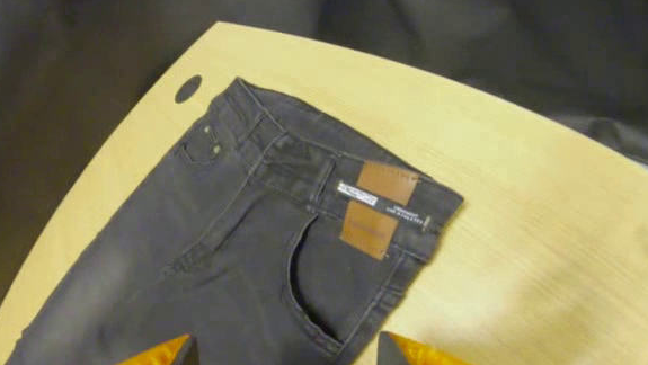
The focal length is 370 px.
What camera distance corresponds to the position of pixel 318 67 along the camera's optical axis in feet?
1.204

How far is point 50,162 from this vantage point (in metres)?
0.541

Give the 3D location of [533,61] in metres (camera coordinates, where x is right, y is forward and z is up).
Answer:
(0.563, 0.799, 0.363)

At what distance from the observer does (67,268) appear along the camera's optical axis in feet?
1.531

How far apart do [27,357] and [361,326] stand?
22.09 inches

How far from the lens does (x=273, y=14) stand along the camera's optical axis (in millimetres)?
634

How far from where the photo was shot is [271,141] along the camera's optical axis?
0.937 ft

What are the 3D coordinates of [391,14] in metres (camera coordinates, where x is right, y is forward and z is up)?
(0.179, 0.812, 0.476)

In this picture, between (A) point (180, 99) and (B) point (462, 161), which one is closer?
(B) point (462, 161)

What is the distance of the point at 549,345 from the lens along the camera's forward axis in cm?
13.8

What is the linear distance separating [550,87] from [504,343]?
96.7 cm

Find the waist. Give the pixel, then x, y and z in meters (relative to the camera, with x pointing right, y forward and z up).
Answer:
(338,175), at (0.010, 0.232, 0.005)

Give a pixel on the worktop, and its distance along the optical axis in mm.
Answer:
(552, 254), 162 mm

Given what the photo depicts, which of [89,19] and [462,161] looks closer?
[462,161]

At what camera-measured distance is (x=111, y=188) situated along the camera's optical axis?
50.2cm

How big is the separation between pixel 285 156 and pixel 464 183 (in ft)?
0.420

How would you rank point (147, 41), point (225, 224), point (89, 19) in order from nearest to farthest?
point (225, 224) → point (89, 19) → point (147, 41)

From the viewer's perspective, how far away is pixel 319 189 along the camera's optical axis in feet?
0.775

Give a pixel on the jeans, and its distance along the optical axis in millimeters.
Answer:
[225, 265], 245 millimeters

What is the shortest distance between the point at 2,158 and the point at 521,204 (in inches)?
29.03
